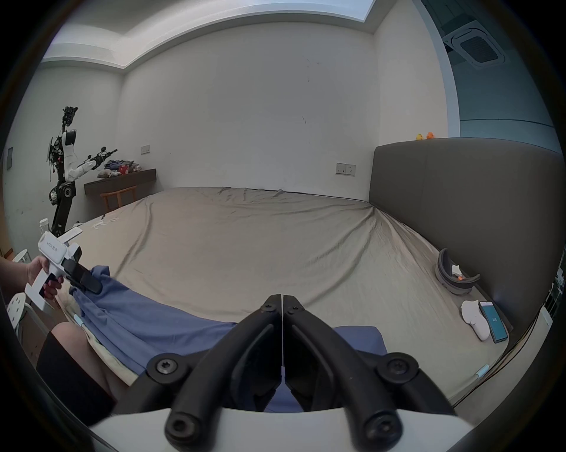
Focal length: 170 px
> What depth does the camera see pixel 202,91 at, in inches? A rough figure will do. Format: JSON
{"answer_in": 45}
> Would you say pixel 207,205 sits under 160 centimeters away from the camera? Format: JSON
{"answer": true}
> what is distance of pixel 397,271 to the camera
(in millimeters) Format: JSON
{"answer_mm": 412}
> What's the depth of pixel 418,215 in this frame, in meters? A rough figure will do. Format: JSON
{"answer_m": 0.67}
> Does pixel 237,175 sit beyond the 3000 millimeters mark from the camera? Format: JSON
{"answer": false}
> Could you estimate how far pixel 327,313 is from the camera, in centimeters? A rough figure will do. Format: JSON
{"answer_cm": 29}
